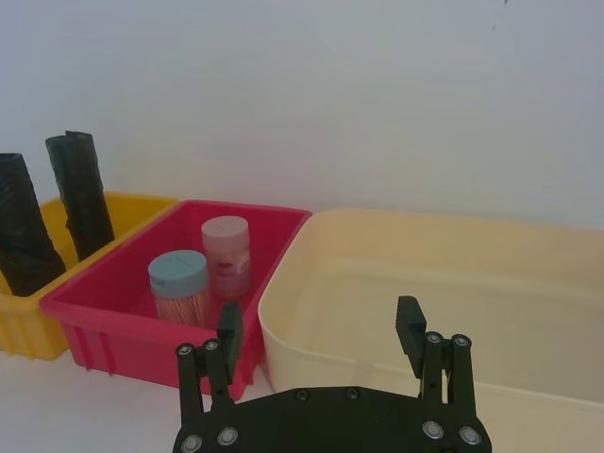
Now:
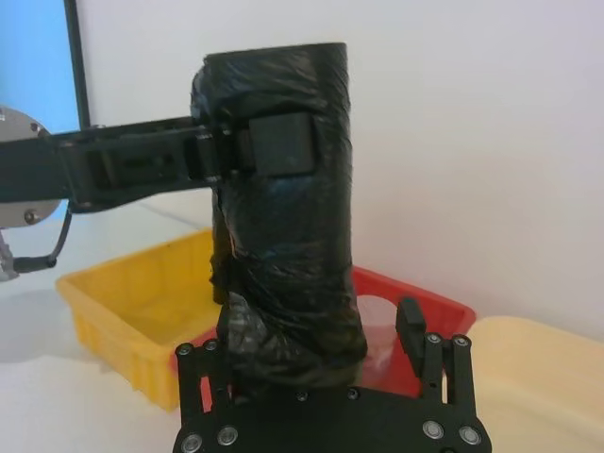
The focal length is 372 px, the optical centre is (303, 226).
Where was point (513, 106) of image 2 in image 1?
[320, 40]
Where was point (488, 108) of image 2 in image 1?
[302, 44]
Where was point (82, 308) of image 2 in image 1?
out of view
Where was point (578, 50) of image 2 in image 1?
out of view
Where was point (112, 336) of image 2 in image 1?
out of view
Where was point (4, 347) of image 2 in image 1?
out of view
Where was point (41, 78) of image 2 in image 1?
out of view
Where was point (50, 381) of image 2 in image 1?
out of view
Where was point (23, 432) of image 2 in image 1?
out of view
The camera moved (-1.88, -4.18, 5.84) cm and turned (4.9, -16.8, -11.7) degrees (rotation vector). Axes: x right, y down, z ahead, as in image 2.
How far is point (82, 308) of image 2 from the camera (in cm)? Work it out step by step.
In image 1: out of view, so can't triangulate
Depth by eye ≈ 33.2 cm
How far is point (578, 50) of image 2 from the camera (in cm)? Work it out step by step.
In image 1: out of view, so can't triangulate
Depth by eye ≈ 31.3 cm
